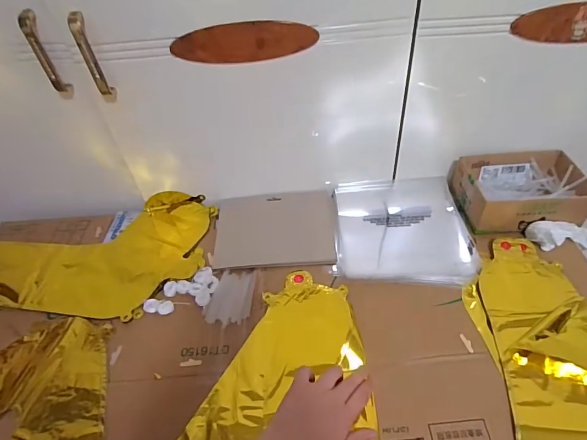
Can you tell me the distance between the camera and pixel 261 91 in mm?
649

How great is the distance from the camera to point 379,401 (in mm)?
448

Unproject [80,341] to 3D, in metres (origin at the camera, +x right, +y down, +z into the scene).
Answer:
(-0.293, 0.169, 0.540)

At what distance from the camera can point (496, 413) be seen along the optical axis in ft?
1.397

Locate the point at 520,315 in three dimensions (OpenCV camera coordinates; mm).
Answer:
(312, 131, 507)

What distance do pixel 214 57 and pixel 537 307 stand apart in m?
0.561

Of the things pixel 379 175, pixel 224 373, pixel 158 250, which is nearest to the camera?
pixel 224 373

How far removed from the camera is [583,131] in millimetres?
1167

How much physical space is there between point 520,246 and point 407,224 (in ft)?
0.584

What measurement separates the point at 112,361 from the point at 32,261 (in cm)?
28.4

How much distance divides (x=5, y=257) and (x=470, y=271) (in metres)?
0.787

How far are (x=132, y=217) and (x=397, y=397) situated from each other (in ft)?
1.815

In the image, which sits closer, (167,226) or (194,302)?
(194,302)

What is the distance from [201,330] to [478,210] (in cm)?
46.7

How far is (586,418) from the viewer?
41.1cm

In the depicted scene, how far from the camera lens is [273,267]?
1.992 ft

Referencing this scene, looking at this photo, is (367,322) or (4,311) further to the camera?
(4,311)

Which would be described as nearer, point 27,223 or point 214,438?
point 214,438

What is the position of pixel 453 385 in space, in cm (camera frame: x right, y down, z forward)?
(19.8, 20.5, 45.4)

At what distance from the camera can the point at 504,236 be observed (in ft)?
2.002

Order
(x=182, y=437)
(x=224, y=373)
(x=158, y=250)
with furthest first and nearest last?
(x=158, y=250) → (x=224, y=373) → (x=182, y=437)

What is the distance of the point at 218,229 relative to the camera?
68.6 centimetres

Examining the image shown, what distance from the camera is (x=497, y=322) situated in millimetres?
508
